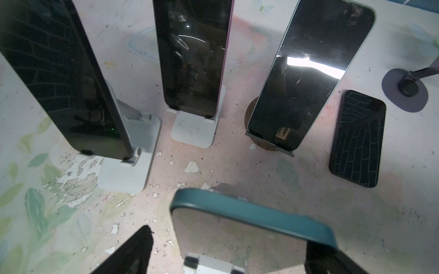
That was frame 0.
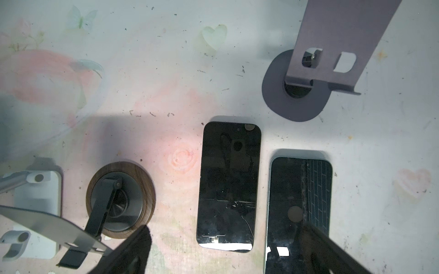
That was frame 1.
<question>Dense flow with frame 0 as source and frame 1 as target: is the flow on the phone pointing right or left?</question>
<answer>Left</answer>
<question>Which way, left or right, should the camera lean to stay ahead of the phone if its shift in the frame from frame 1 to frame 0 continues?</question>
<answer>Right</answer>
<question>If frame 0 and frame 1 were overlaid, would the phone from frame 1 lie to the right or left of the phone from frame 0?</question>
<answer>Left</answer>
